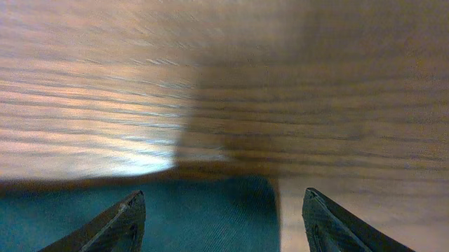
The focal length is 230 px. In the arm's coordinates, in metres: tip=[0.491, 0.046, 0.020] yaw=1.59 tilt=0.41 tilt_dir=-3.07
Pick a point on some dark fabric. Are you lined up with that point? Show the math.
Dark fabric: pixel (209, 216)
Where the gripper would land: (223, 190)
Gap right in the picture ~ -0.007 m
Gap up in the picture ~ -0.014 m
Picture right, in the arm's axes = (cos(yaw), sin(yaw)) = (cos(1.59), sin(1.59)) = (-0.019, 1.000)
Picture up, in the arm's axes = (-sin(yaw), cos(yaw)) = (-1.000, -0.019)
Move = gap right * picture right + gap up * picture up = -0.007 * (-0.019, 1.000) + (-0.014) * (-1.000, -0.019) = (0.014, -0.007) m
Goal = tip + move = (0.491, 0.046) + (0.014, -0.007) = (0.505, 0.039) m
Length of the move = sqrt(0.014**2 + (-0.007)**2) = 0.016 m
Lined up (within 0.02 m)? 0.016 < 0.02, so yes
